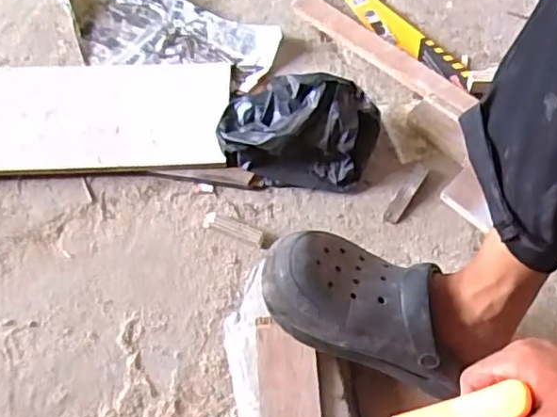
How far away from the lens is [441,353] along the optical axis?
1.870 ft

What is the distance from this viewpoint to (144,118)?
2.752 feet

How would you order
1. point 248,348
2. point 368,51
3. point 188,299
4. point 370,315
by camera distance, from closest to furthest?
point 370,315
point 248,348
point 188,299
point 368,51

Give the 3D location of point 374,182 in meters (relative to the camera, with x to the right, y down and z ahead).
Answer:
(0.126, -0.034, 0.787)

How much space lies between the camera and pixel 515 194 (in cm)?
50.1

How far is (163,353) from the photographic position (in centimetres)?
70.3

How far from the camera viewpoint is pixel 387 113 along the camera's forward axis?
0.825 m

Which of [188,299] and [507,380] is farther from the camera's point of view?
[188,299]

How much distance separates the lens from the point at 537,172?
0.477m

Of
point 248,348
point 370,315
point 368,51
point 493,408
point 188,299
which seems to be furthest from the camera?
point 368,51

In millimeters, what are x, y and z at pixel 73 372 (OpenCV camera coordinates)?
(-224, 182, 700)

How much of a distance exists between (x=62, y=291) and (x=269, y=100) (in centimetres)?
33.8

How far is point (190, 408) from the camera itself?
26.41 inches

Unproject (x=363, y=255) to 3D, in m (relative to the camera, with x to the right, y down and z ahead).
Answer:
(0.087, 0.048, 0.614)

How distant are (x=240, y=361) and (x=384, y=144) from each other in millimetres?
362

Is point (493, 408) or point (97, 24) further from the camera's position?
point (97, 24)

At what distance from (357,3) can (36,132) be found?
1.606 ft

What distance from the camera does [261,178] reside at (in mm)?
792

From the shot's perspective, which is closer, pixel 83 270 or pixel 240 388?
pixel 240 388

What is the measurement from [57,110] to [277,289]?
1.481 feet

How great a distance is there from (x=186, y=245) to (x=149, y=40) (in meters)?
0.333

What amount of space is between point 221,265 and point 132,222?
129mm

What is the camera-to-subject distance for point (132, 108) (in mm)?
847
